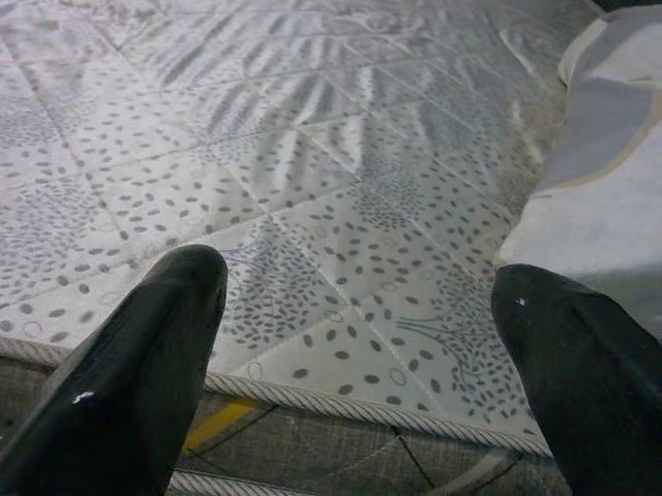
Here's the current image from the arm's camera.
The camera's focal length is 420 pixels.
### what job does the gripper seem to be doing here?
it might be making or tidying a bed, but it isn't holding anything yet so it's hard to be sure.

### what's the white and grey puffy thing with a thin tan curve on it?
it looks like a pillow.

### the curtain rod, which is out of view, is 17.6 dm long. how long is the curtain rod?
17.6 dm

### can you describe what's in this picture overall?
two dark, shiny gripper fingers reach in from the bottom corners over a pale quilted mattress with a grey leaf and tree print. a white and grey piece of bedding that looks like a pillow sits at the right edge. the mattress has corded trim, and below it there's a greyish side with some yellow and dark lines.

### the spot at pixel [345, 66] further than 90cm from cam
(yes/no)
no

### How much distance separates the camera from the bare mattress located at [342, 155]?
approximately 39.8cm

